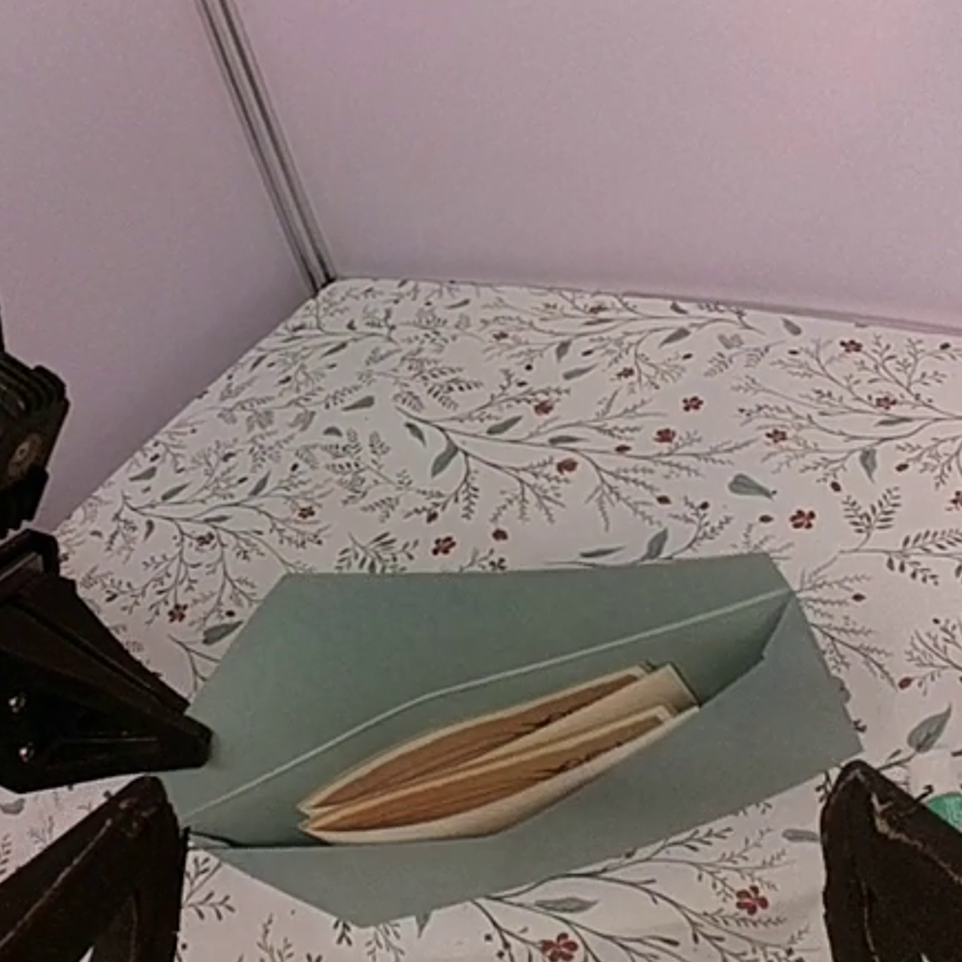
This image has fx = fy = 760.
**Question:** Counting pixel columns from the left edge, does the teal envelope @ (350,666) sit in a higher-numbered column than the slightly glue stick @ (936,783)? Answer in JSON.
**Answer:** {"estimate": "no"}

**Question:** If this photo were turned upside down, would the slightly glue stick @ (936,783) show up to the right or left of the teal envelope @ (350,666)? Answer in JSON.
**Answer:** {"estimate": "left"}

